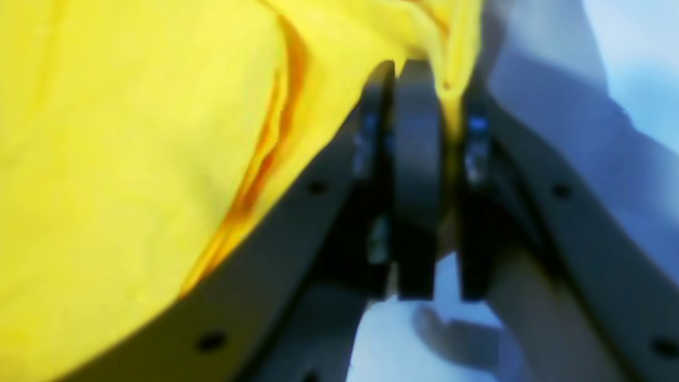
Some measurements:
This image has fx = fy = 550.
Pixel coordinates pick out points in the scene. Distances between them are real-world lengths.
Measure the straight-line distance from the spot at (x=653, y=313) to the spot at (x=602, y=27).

approximately 83 mm

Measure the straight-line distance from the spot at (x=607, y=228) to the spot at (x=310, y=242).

approximately 41 mm

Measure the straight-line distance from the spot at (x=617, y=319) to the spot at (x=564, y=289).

approximately 8 mm

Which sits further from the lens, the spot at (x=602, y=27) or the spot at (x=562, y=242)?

the spot at (x=602, y=27)

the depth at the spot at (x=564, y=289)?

approximately 64 mm

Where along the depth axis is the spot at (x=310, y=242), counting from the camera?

approximately 75 mm

